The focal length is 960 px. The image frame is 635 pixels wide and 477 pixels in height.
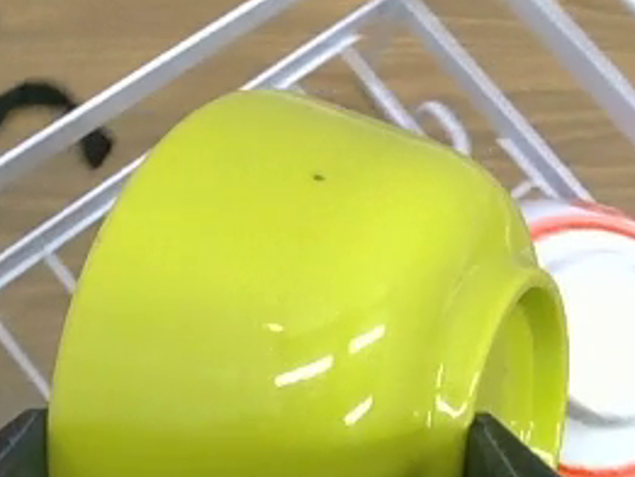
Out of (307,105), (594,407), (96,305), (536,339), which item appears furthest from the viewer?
(594,407)

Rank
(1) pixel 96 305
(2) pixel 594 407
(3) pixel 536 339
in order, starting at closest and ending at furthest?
(1) pixel 96 305
(3) pixel 536 339
(2) pixel 594 407

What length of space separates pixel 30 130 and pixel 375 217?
269 mm

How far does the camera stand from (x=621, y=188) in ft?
1.354

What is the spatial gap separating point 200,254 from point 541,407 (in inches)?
3.42

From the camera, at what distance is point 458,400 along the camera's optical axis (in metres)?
0.134

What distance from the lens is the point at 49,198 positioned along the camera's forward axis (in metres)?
0.366

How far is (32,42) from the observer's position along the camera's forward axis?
1.274ft

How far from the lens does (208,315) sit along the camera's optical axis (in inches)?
5.00

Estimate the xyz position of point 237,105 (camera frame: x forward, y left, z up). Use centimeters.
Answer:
(15.7, 1.3, 2.1)

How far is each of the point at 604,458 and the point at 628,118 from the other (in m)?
0.104

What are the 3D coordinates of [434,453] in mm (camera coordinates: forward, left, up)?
(131, -16, -30)

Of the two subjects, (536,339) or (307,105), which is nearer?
(307,105)

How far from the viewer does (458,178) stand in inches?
5.98

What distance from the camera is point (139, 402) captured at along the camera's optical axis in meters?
0.125

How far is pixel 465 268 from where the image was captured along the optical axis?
0.142 m

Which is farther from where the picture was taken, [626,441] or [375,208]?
[626,441]

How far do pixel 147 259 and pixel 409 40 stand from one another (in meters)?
0.309

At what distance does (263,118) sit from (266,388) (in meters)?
0.049

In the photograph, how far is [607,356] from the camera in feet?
0.860

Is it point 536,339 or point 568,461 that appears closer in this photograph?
point 536,339

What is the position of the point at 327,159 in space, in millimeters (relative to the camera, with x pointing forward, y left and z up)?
(145, -1, 12)

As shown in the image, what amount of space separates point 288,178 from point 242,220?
0.011 m
